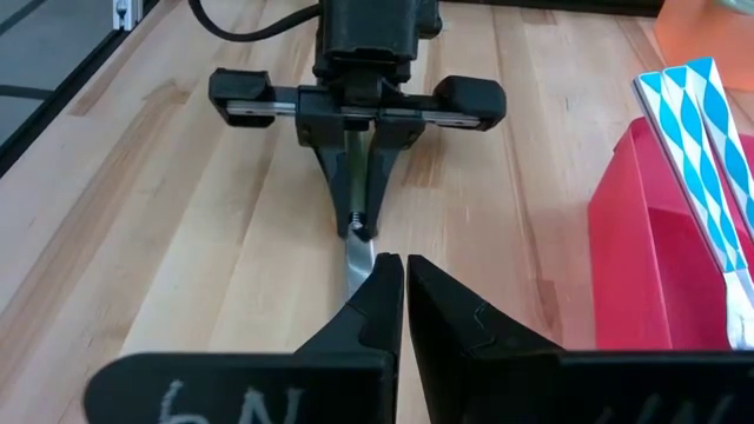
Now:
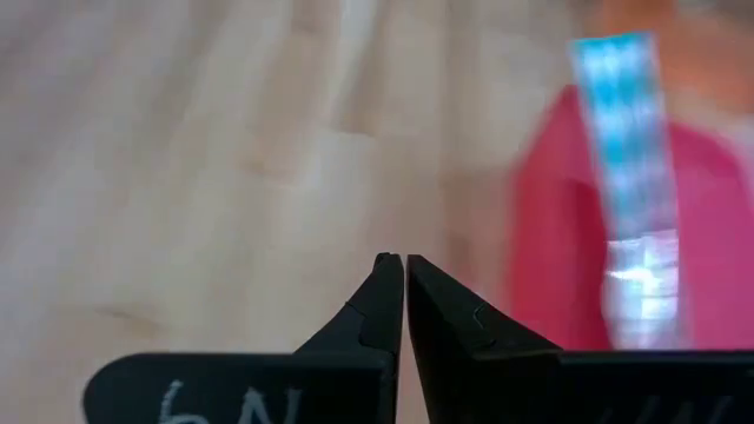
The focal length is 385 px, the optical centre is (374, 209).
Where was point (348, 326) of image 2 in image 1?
on the gripper
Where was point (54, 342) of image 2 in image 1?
hidden
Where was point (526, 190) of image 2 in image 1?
[607, 225]
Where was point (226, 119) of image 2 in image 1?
[310, 181]
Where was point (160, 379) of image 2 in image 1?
on the gripper
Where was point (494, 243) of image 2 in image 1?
[579, 281]
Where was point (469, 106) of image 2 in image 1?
[535, 145]
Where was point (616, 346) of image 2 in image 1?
hidden
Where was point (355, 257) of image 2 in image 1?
hidden
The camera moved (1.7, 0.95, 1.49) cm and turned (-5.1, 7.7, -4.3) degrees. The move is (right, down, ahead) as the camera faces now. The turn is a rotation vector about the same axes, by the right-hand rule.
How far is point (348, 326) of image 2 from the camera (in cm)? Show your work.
Same point in image 1: it moves with the camera, so can't triangulate
Depth by eye: about 6.5 cm
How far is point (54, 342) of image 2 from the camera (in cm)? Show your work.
Same point in image 1: hidden, so can't triangulate
Depth by eye: about 17.2 cm
